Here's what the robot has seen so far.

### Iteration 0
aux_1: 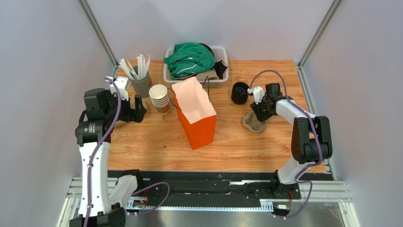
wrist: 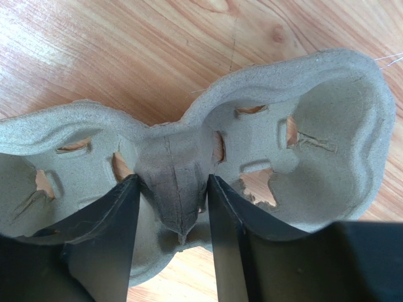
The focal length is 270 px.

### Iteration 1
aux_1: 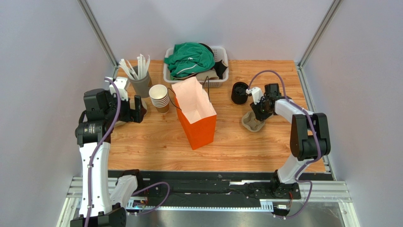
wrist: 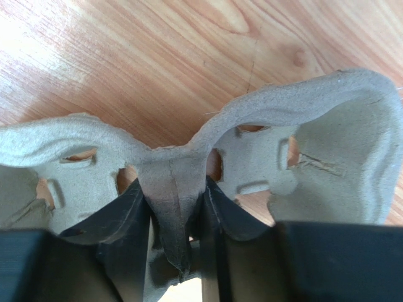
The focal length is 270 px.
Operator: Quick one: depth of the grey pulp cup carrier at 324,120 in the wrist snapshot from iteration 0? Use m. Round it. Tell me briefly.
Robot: About 0.16 m.
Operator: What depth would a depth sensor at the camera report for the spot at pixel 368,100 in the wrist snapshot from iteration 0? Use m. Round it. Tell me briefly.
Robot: Roughly 0.14 m.
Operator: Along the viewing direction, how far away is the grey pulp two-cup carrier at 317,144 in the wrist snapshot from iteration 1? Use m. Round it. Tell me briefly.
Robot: 0.15 m.
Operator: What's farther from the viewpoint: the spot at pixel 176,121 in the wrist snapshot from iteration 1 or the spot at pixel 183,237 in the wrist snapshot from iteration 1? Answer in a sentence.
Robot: The spot at pixel 176,121 in the wrist snapshot from iteration 1 is further away.
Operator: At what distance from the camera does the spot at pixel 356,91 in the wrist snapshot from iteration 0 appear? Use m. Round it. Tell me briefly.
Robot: About 0.14 m from the camera.
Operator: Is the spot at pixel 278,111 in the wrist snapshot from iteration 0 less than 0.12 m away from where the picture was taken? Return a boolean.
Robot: False
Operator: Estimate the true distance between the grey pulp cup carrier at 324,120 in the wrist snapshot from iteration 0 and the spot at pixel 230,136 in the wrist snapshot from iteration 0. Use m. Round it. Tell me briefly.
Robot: Estimated: 0.05 m.
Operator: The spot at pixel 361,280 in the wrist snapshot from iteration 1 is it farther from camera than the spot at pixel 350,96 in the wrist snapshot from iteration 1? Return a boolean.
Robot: False
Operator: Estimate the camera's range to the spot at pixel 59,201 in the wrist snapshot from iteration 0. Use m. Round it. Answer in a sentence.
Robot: It's roughly 0.16 m from the lens.
